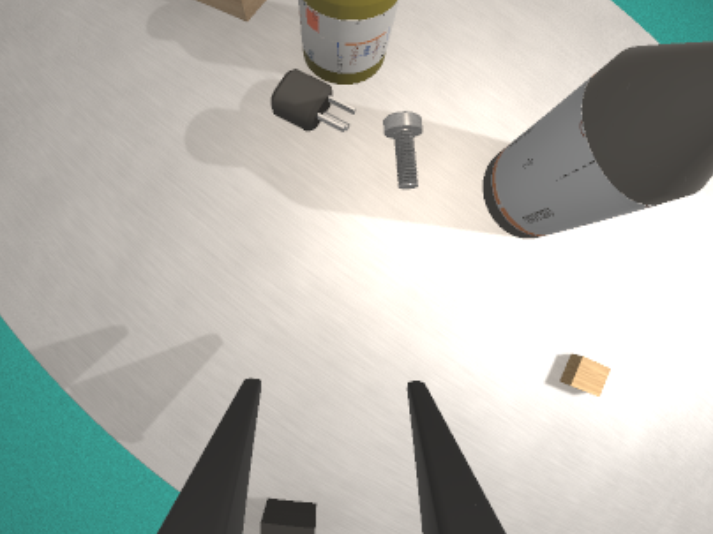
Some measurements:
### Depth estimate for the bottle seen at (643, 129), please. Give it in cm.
I'd say 10.5 centimeters.

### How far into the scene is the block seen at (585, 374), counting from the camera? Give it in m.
The camera is 0.227 meters from the block seen at (585, 374).

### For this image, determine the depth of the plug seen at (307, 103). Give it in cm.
21.0 centimeters, roughly.

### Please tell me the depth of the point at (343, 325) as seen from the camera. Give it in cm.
23.2 centimeters from the camera.

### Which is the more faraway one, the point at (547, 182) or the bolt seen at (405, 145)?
The bolt seen at (405, 145), by depth.

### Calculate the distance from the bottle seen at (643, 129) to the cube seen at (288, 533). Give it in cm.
Around 24.7 centimeters, point to point.

